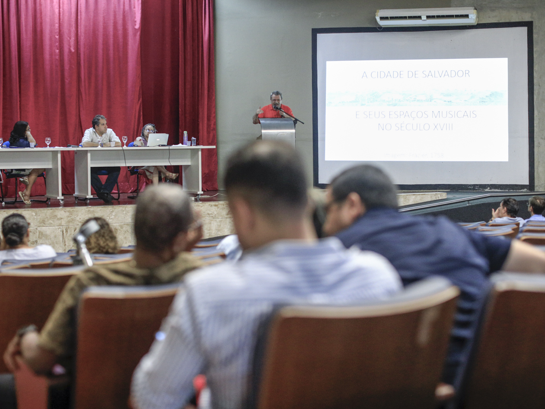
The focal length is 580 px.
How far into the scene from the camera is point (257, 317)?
36.1 inches

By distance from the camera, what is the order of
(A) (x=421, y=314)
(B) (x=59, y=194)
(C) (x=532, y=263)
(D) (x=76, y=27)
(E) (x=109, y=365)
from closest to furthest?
(A) (x=421, y=314) < (E) (x=109, y=365) < (C) (x=532, y=263) < (B) (x=59, y=194) < (D) (x=76, y=27)

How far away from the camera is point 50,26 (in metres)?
8.34

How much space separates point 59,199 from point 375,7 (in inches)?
218

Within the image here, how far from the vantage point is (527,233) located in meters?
3.07

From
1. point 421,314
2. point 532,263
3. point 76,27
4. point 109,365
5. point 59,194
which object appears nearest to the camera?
point 421,314

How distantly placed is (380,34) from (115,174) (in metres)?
4.59

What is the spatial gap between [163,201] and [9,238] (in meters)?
1.90

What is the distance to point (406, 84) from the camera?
350 inches

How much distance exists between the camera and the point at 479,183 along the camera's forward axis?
8.90m

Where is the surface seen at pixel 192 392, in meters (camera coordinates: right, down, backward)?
(-0.14, 0.34, -1.04)

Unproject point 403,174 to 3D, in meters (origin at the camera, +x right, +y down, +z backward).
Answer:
(2.05, -0.46, -9.05)

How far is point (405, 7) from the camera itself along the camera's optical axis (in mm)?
8951

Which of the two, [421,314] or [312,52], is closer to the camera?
[421,314]

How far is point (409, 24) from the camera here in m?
8.77

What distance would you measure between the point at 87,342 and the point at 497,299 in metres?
0.86

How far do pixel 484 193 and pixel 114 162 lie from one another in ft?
16.3

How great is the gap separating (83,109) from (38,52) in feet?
3.26

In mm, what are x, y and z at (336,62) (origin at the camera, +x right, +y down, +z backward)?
(1002, -2203, -9028)

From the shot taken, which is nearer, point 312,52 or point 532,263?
point 532,263

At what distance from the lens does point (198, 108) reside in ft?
29.9

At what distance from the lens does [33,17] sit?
27.1 feet

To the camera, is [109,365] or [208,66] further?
[208,66]
